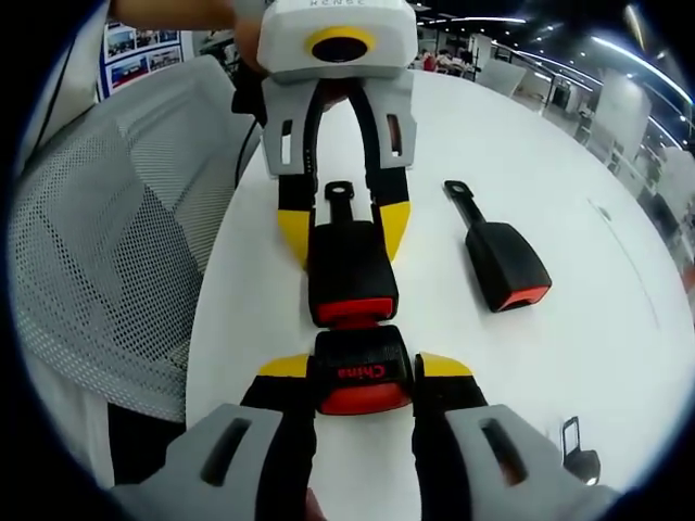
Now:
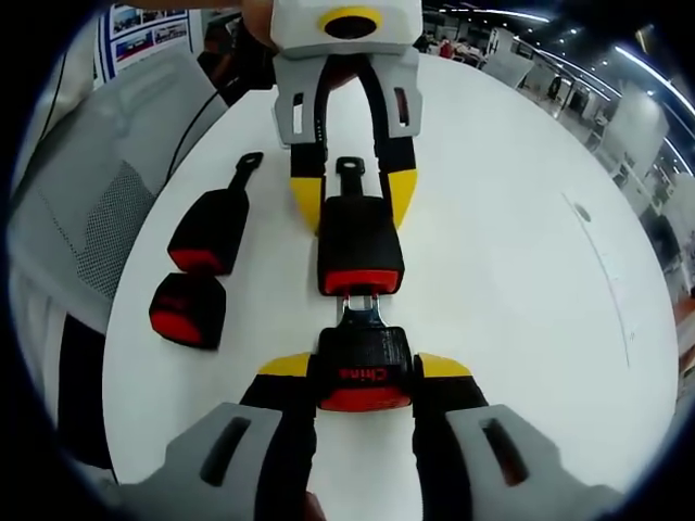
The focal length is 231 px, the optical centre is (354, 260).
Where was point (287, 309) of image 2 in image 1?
[461, 334]
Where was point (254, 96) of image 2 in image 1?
hidden
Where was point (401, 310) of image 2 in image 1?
[534, 314]
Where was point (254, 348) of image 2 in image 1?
hidden
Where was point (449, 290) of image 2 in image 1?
[552, 293]
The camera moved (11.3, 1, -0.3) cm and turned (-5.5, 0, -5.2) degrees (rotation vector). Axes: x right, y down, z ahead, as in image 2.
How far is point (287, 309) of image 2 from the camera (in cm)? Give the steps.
Same point in image 1: (461, 334)
Lens distortion: too large to triangulate
Estimated depth ≈ 14.7 cm
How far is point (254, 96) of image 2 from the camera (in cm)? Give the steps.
Same point in image 1: hidden, so can't triangulate
Estimated depth ≈ 38.3 cm
